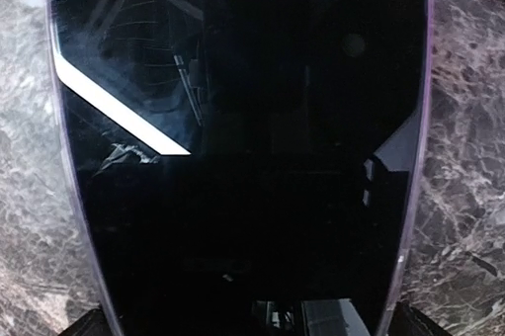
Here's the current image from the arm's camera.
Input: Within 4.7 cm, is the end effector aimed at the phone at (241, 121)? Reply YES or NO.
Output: NO
